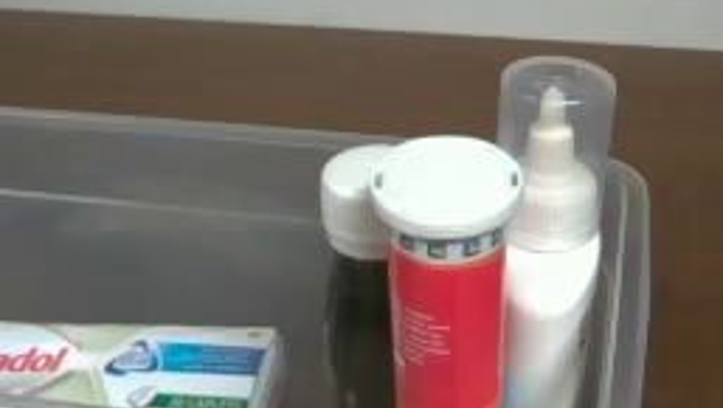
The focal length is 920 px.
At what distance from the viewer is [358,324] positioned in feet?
0.851

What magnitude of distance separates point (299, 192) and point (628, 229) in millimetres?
119

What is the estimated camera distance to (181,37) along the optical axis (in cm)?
66.5

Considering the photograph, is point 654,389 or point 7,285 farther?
point 7,285

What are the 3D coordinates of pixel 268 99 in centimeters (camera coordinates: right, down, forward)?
(-5.5, -6.5, 57.1)

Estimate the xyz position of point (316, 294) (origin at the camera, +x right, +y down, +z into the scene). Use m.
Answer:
(-0.015, 0.033, 0.345)

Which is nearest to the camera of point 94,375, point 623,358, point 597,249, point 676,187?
point 623,358

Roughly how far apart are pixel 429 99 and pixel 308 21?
6.07 inches

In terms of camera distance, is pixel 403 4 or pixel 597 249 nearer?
pixel 597 249

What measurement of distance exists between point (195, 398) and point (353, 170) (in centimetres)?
10.2

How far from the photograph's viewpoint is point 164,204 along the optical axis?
34.3 centimetres

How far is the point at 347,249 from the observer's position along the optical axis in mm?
251

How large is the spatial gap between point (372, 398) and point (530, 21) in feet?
1.341

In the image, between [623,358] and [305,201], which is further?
[305,201]

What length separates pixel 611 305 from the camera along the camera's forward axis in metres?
0.227

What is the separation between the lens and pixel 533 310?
0.236 metres

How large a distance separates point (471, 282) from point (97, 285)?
0.210 m

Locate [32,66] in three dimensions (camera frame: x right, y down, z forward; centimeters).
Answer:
(-21.6, -9.3, 63.7)

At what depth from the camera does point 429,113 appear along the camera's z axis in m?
0.538

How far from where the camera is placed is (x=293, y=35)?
0.652 meters

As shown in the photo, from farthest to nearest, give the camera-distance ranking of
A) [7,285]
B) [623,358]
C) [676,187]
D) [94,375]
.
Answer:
[676,187]
[7,285]
[94,375]
[623,358]

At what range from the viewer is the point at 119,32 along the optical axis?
0.677 metres

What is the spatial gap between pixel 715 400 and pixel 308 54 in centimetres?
37.9
